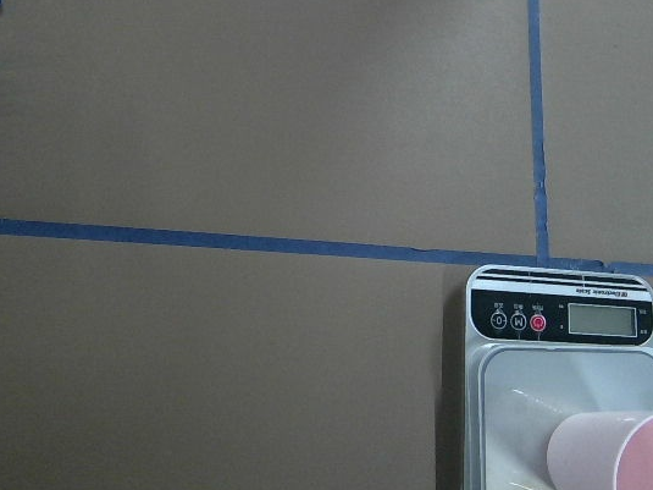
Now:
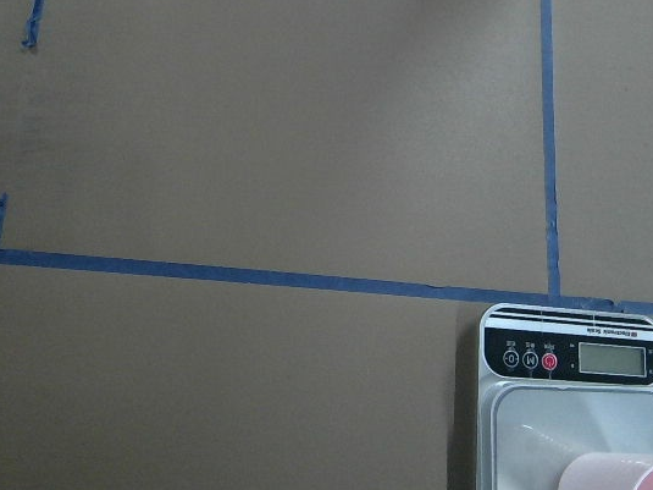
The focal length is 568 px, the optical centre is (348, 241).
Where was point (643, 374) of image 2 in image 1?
[634, 334]
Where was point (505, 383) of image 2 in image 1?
[493, 344]
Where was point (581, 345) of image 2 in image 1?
[571, 305]
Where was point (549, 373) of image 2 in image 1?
[538, 334]
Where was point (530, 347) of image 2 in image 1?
[518, 309]
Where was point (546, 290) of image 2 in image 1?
[534, 251]
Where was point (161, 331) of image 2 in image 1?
[139, 299]
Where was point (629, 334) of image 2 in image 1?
[619, 294]
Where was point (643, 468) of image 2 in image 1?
[633, 424]
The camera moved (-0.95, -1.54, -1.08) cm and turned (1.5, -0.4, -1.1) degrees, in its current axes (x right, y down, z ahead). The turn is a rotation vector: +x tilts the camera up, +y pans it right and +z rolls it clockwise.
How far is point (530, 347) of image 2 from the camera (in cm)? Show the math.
Same point in image 1: (518, 309)
Lens distortion: small
With the camera's turn undone = (518, 309) rotated by (-1.5, 0.4, 1.1) degrees = (521, 328)
Disparity in y = 328 - 347 = -19 px
Pixels from centre = 328 - 241 = 87 px
Depth = (focal length * move down - pixels from centre * move ahead) / disparity = (568 * (-1.54) - 87 * (-1.08)) / (-19) = (-874.72 - (-93.96)) / (-19) = -780.76 / (-19) = 41.1 cm
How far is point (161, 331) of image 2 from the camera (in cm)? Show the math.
Same point in image 1: (139, 299)
Lens distortion: small
With the camera's turn undone = (139, 299) rotated by (-1.5, 0.4, 1.1) degrees = (142, 310)
Disparity in y = 310 - 331 = -21 px
Pixels from centre = 310 - 241 = 69 px
Depth = (focal length * move down - pixels from centre * move ahead) / disparity = (568 * (-1.54) - 69 * (-1.08)) / (-21) = (-874.72 - (-74.52)) / (-21) = -800.2 / (-21) = 38.1 cm
